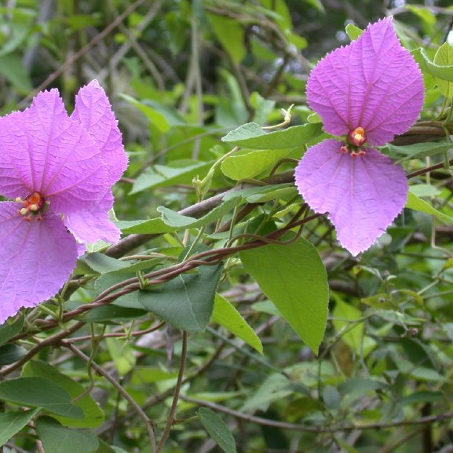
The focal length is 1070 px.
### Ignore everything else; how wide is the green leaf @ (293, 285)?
2.3 cm.

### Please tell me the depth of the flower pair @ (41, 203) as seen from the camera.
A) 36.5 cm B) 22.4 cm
A)

